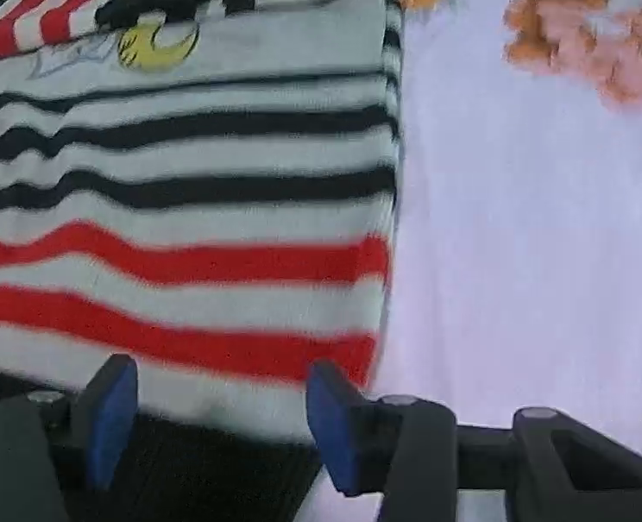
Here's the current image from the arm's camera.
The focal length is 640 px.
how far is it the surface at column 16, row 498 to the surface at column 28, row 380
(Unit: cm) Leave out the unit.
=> 16.4
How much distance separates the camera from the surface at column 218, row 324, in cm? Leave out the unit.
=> 22.1
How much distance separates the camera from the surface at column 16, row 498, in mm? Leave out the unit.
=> 64
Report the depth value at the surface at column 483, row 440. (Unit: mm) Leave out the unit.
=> 92
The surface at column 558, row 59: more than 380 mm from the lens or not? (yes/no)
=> No.
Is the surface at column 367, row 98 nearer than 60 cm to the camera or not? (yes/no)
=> Yes.
